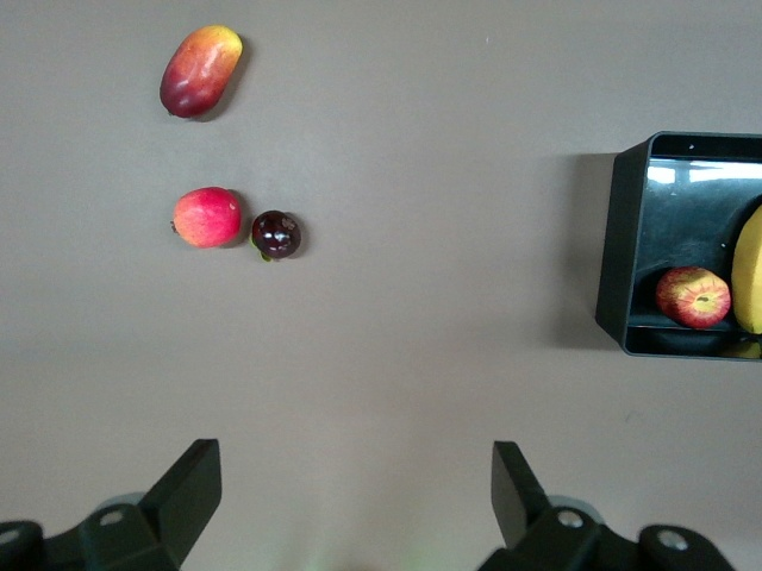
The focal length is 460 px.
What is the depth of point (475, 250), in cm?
60.2
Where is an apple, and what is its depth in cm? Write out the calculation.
Pixel: (692, 294)
Opposite edges: (676, 320), (711, 271)
Size in the image = sqrt((711 - 676)^2 + (320 - 271)^2) = 60 px
Real size: about 6.9 cm
Distance = focal length * real size / size in the image = 460 * 6.9 / 60 = 52.9 cm
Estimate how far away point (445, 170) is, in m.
0.58
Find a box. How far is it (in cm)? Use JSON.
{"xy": [686, 189], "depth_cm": 57.3}
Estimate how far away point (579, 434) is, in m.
0.64
